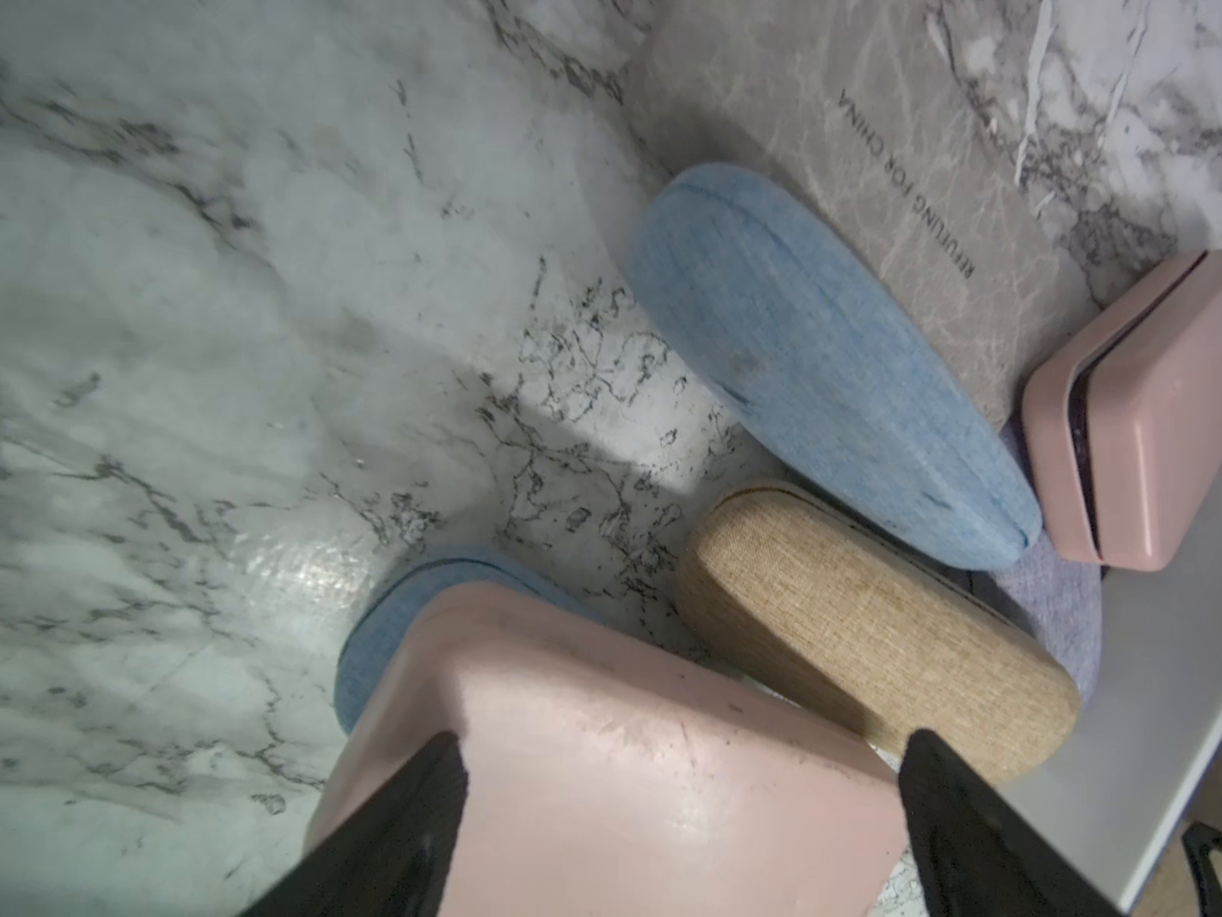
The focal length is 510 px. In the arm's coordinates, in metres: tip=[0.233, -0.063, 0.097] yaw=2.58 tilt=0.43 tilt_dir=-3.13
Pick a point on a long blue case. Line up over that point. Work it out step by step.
Long blue case: pixel (819, 358)
Where the gripper would land: (635, 683)
Gap right in the picture ≈ 0.051 m
Gap up in the picture ≈ 0.066 m
Picture right, in the arm's axes = (cos(yaw), sin(yaw)) = (cos(2.58), sin(2.58)) = (-0.846, 0.533)
Picture up, in the arm's axes = (-sin(yaw), cos(yaw)) = (-0.533, -0.846)
Move = gap right × picture right + gap up × picture up = 0.051 × (-0.846, 0.533) + 0.066 × (-0.533, -0.846) = (-0.078, -0.029) m
New position = tip + move = (0.233, -0.063) + (-0.078, -0.029) = (0.155, -0.092) m
Length of the move = √((-0.078)² + (-0.029)²) = 0.083 m
Already lined up (within 0.02 m)? 0.083 ≥ 0.02, so no
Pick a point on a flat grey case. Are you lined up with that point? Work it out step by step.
Flat grey case: pixel (875, 159)
Where the gripper would land: (635, 683)
Gap right in the picture ≈ 0.081 m
Gap up in the picture ≈ 0.115 m
Picture right, in the arm's axes = (cos(yaw), sin(yaw)) = (cos(2.58), sin(2.58)) = (-0.846, 0.533)
Picture up, in the arm's axes = (-sin(yaw), cos(yaw)) = (-0.533, -0.846)
Move = gap right × picture right + gap up × picture up = 0.081 × (-0.846, 0.533) + 0.115 × (-0.533, -0.846) = (-0.130, -0.054) m
New position = tip + move = (0.233, -0.063) + (-0.130, -0.054) = (0.103, -0.117) m
Length of the move = √((-0.130)² + (-0.054)²) = 0.141 m
Lined up (within 0.02 m)? 0.141 ≥ 0.02, so no
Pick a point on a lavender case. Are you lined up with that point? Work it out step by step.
Lavender case: pixel (1058, 612)
Where the gripper would land: (635, 683)
Gap right in the picture ≈ 0.181 m
Gap up in the picture ≈ -0.030 m (measured in the arm's xy plane; from this camera angle, the point appears above the landing spot)
Picture right, in the arm's axes = (cos(yaw), sin(yaw)) = (cos(2.58), sin(2.58)) = (-0.846, 0.533)
Picture up, in the arm's axes = (-sin(yaw), cos(yaw)) = (-0.533, -0.846)
Move = gap right × picture right + gap up × picture up = 0.181 × (-0.846, 0.533) + (-0.030) × (-0.533, -0.846) = (-0.137, 0.122) m
New position = tip + move = (0.233, -0.063) + (-0.137, 0.122) = (0.096, 0.059) m
Length of the move = √((-0.137)² + 0.122²) = 0.183 m
Lined up (within 0.02 m)? 0.183 ≥ 0.02, so no
